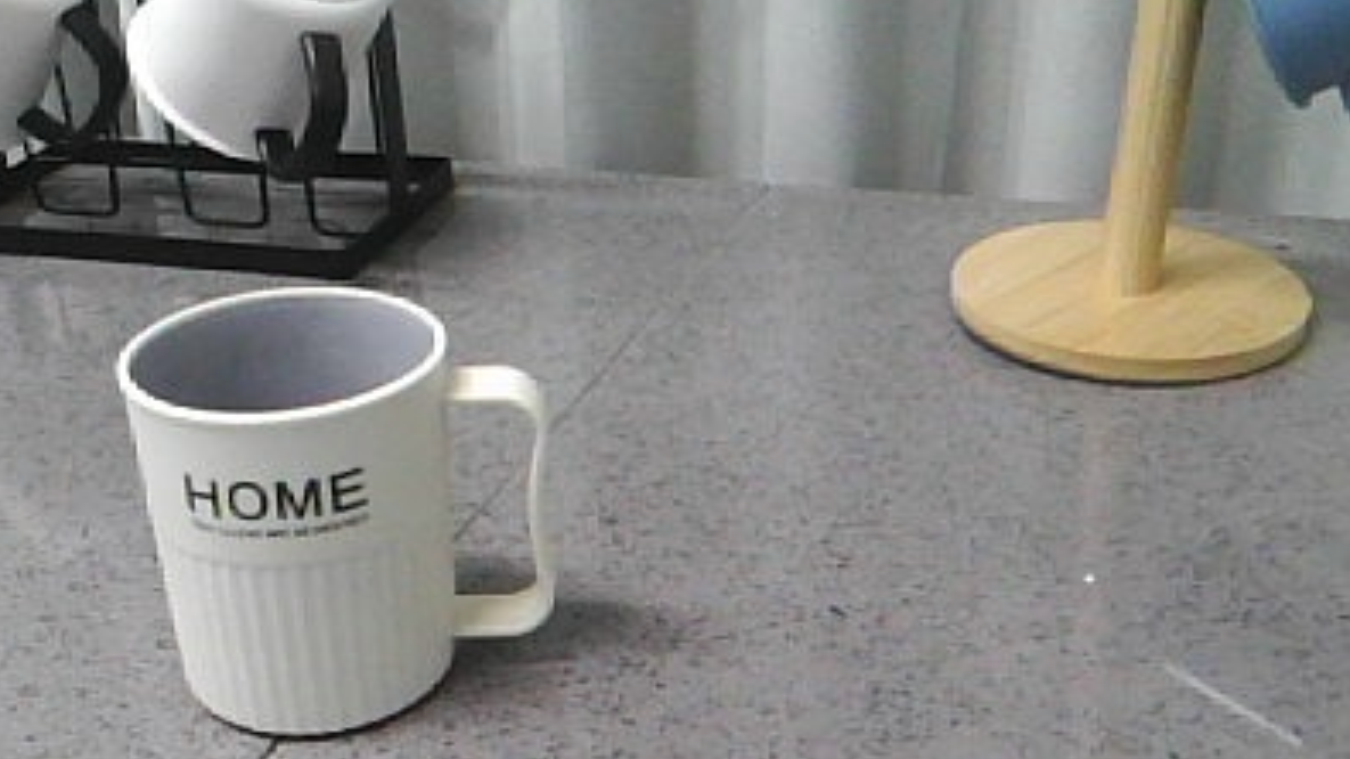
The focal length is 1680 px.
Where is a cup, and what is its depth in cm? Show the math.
Position in the image: (271, 370)
Edge pixels: (308, 289), (402, 709)
Size in pixels = √((402 - 308)² + (709 - 289)²) = 430 px
Actual size ≈ 11.4 cm
Depth = focal length × actual size / size in pixels = 1680 × 11.4 / 430 = 44.5 cm
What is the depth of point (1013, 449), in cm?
55.8
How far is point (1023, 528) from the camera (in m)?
0.514
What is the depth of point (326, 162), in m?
0.668
